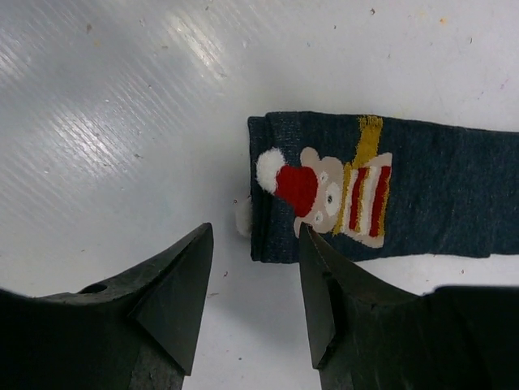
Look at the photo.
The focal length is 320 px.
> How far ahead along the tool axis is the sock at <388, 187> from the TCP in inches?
1.4 inches.
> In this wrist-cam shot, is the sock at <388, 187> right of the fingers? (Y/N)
Y.
